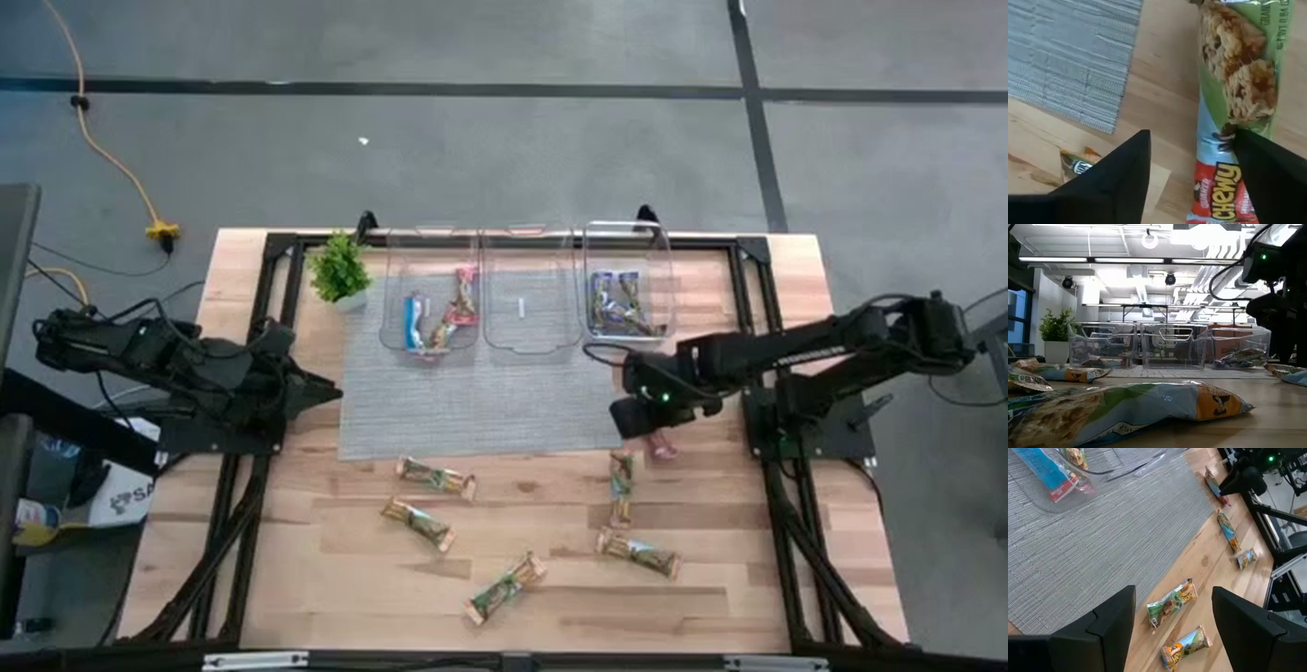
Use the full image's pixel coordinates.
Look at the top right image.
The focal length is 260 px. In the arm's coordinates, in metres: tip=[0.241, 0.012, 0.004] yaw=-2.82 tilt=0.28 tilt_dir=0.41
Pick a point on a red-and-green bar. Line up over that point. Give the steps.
Red-and-green bar: at (1242, 95)
Spot straight below the gripper: (1198, 136)
Error right in the picture ≈ 0.017 m
Error up in the picture ≈ 0.023 m
Picture right, in the arm's axes = (cos(yaw), sin(yaw)) = (cos(-2.82), sin(-2.82)) = (-0.949, -0.316)
Picture up, in the arm's axes = (-sin(yaw), cos(yaw)) = (0.316, -0.949)
Move = error right × picture right + error up × picture up = 0.017 × (-0.949, -0.316) + 0.023 × (0.316, -0.949) = (-0.009, -0.027) m
Goal = tip + move = (0.241, 0.012) + (-0.009, -0.027) = (0.232, -0.015) m
Distance to move = √((-0.009)² + (-0.027)²) = 0.028 m
Lined up already (within 0.02 m)? 0.028 ≥ 0.02, so no
